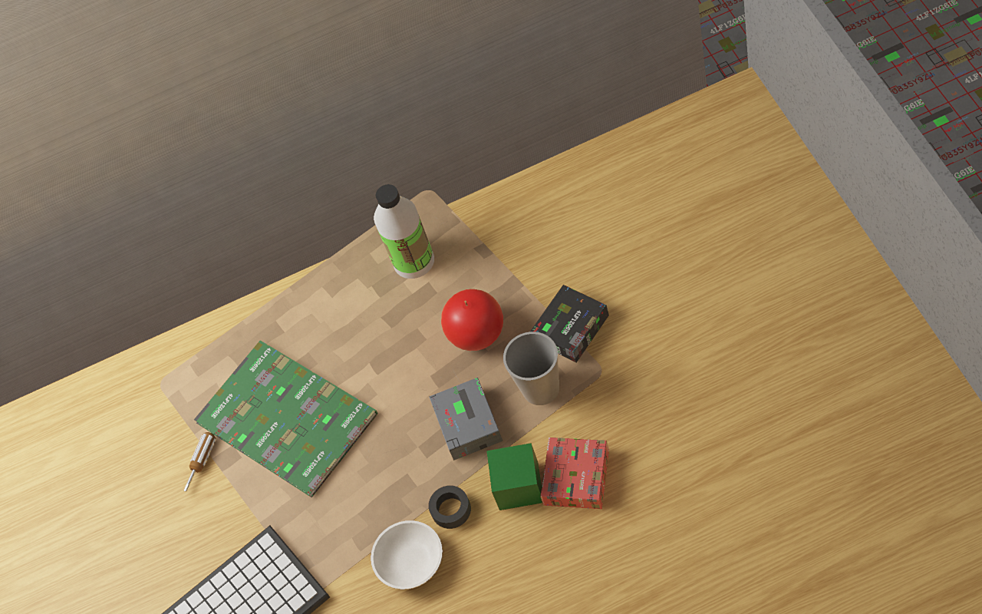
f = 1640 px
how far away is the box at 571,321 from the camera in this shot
Approximately 7.1 ft.
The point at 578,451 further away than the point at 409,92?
nope
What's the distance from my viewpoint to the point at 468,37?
Around 8.0 ft.
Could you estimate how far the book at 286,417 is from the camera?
Maybe 7.2 ft.
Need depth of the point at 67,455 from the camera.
About 7.4 ft.
